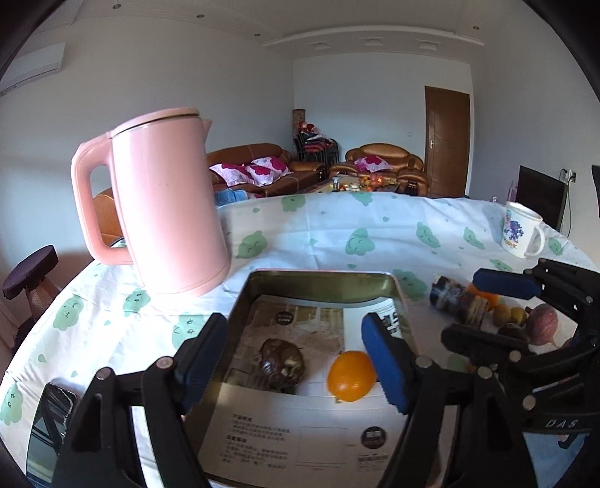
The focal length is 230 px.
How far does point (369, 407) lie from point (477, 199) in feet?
13.82

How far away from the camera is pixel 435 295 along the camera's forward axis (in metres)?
0.21

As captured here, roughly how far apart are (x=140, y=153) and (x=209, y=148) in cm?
288.1

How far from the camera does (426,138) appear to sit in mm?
3202

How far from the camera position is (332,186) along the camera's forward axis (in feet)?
6.61

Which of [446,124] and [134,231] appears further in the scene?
[446,124]

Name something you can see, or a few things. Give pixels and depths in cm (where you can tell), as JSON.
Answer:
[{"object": "purple fruit", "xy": [543, 322]}, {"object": "dark patterned roll", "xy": [459, 300], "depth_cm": 19.5}, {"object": "pink kettle", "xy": [168, 202], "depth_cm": 21.8}, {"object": "dark brown fruit", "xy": [282, 361], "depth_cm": 15.4}, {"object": "counter", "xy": [338, 233], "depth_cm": 37.8}, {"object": "tin box", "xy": [397, 287], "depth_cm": 19.6}]

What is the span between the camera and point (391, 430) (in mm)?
119

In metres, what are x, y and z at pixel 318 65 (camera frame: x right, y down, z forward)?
(0.482, -3.764, 3.335)

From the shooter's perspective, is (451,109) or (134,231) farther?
(451,109)

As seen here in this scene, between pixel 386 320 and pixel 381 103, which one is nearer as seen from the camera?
pixel 386 320

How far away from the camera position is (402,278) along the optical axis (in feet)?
0.93

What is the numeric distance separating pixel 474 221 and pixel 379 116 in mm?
4049

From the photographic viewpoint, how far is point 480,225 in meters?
0.38

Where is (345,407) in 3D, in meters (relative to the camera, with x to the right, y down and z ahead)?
(0.039, 0.113, 0.142)

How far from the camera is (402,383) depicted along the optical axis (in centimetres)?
6.7

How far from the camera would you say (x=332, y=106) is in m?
3.67

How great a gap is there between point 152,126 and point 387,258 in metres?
0.35
